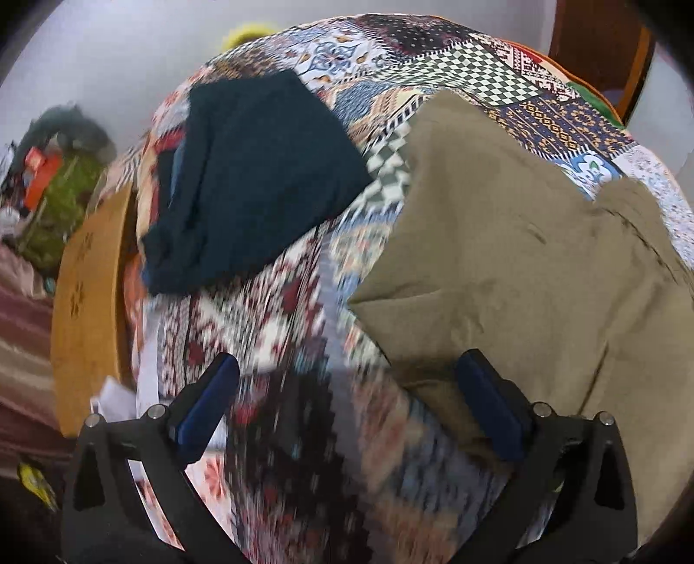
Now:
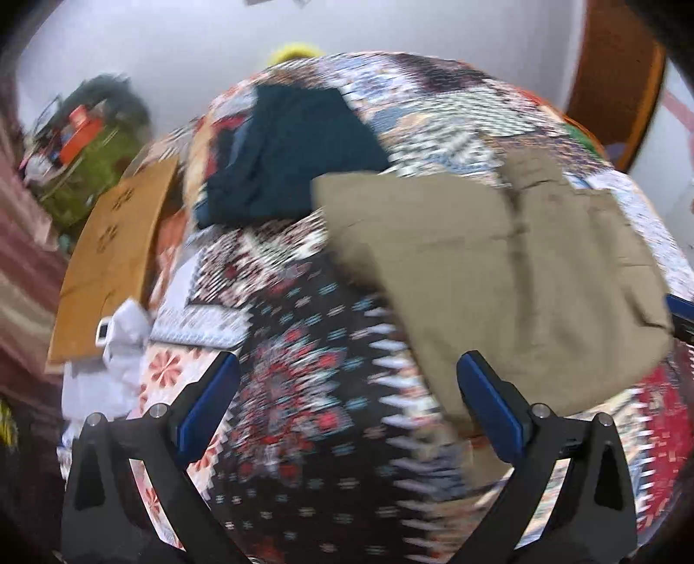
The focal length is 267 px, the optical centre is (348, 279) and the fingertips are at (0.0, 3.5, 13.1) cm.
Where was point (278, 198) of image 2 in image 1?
[229, 248]
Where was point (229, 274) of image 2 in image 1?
[195, 356]
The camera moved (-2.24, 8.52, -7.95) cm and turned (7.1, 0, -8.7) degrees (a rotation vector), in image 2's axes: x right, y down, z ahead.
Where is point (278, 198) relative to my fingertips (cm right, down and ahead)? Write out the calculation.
In image 1: (229, 248)
Lens distortion: small
With the camera's turn undone = (229, 248) rotated by (-7.1, 0, 8.7) degrees = (234, 264)
Shift in y = 264 - 198 = 66 px
Pixels from centre = 264 - 279 = -15 px
Depth = (focal length * move down - pixels from centre * move ahead) / shift = (267 * 8.52 - (-15) * (-7.95)) / 66 = (2274.84 - 119.25) / 66 = 2155.59 / 66 = 32.7 cm
Right of the camera ≈ -9.1 cm
Down from the camera ≈ -10.5 cm
Offset = (right, down, depth) - fingertips = (-9.1, -10.5, 32.7) - (0.0, 3.5, 13.1) = (-9.1, -14.0, 19.6) cm
Between the fingers? no
